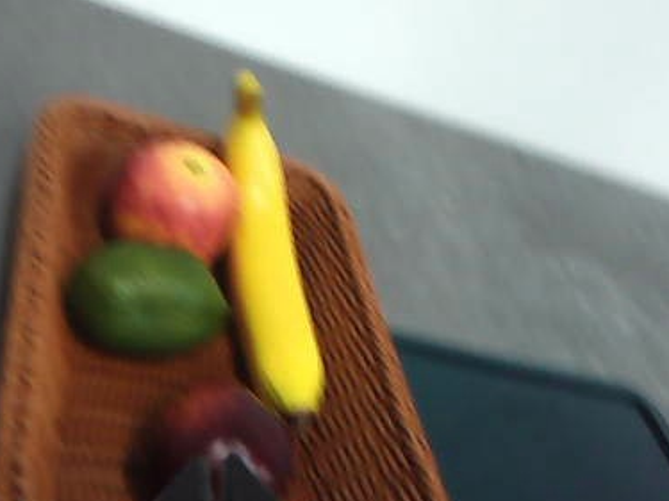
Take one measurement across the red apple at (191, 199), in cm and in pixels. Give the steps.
True size ≈ 6.2 cm
Edge pixels: (122, 177), (232, 213)
Size in pixels = sqrt((232 - 122)^2 + (213 - 177)^2) = 116 px
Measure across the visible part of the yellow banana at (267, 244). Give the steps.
True size ≈ 3.7 cm
Edge pixels: (231, 252), (292, 239)
Size in pixels = sqrt((292 - 231)^2 + (252 - 239)^2) = 62 px
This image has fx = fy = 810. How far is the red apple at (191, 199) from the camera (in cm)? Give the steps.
Distance = focal length * true size / size in pixels = 810 * 6.2 / 116 = 43.3 cm
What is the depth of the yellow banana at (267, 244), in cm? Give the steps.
Distance = focal length * true size / size in pixels = 810 * 3.7 / 62 = 48.3 cm
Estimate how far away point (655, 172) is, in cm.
95.4
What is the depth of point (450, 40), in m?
0.795
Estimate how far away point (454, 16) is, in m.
0.778
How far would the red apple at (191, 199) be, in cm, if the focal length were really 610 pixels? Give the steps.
Distance = focal length * true size / size in pixels = 610 * 6.2 / 116 = 32.6 cm
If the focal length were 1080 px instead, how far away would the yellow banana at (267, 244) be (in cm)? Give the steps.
Distance = focal length * true size / size in pixels = 1080 * 3.7 / 62 = 64.5 cm
